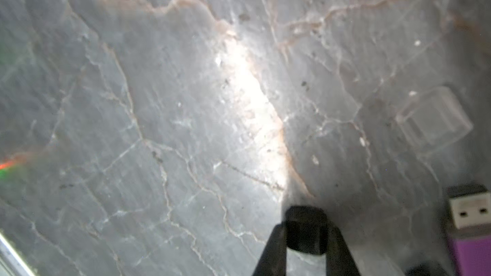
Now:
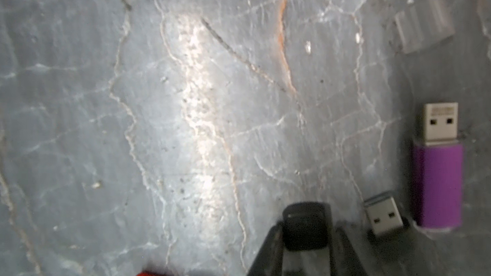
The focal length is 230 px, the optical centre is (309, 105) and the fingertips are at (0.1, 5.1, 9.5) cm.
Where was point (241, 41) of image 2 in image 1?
[254, 167]
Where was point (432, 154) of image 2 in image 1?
[466, 246]
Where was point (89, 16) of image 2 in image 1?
[136, 173]
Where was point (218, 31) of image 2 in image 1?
[232, 164]
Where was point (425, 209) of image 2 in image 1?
out of view
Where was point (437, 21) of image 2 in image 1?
[447, 120]
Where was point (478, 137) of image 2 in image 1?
out of view
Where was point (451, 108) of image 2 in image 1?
[483, 199]
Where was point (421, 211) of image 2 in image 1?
out of view
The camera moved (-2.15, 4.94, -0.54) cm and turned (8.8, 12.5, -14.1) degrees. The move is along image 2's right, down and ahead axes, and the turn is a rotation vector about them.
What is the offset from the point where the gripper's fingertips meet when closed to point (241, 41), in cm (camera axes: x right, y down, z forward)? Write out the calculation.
Same point in image 1: (254, 167)
Lens distortion: small
Without the rotation = (254, 167) rotated by (-8.8, -12.5, 14.1) degrees = (172, 190)
Disparity in y = 190 - 41 = 149 px
Pixels from centre = 190 - 105 = 85 px
Depth = (focal length * move down - pixels from centre * move ahead) / disparity = (230 * 4.94 - 85 * (-0.54)) / 149 = (1136.2 - (-45.9)) / 149 = 1182.1 / 149 = 7.9 cm
Right of the camera = (x - centre x) * depth / focal length = (241 - 309) * 7.9 / 230 = -2.3 cm
Down from the camera = (y - centre y) * depth / focal length = (41 - 105) * 7.9 / 230 = -2.2 cm
From the fingertips = (right, down, depth) - fingertips = (-2.3, -2.2, 7.9) - (0.1, 5.1, 9.5) = (-2.4, -7.3, -1.6) cm
Between the fingers? no
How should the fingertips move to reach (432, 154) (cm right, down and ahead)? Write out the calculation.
Same point in image 1: (466, 246)
Lens distortion: small
Without the rotation = (466, 246) rotated by (-8.8, -12.5, 14.1) degrees = (373, 311)
Disparity in y = 311 - 154 = 157 px
Pixels from centre = 311 - 105 = 206 px
Depth = (focal length * move down - pixels from centre * move ahead) / disparity = (230 * 4.94 - 206 * (-0.54)) / 157 = (1136.2 - (-111.24)) / 157 = 1247.44 / 157 = 7.9 cm
Right of the camera = (x - centre x) * depth / focal length = (432 - 309) * 7.9 / 230 = 4.2 cm
Down from the camera = (y - centre y) * depth / focal length = (154 - 105) * 7.9 / 230 = 1.7 cm
From the fingertips = (right, down, depth) - fingertips = (4.2, 1.7, 7.9) - (0.1, 5.1, 9.5) = (4.1, -3.4, -1.6) cm
Between the fingers? no
